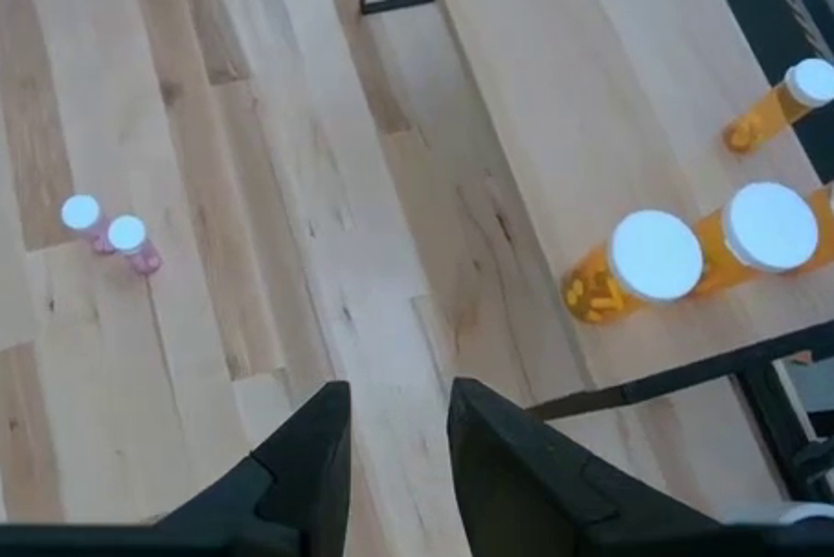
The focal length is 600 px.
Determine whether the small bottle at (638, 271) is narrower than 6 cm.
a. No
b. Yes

b. Yes

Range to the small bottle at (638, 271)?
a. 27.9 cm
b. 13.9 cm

a. 27.9 cm

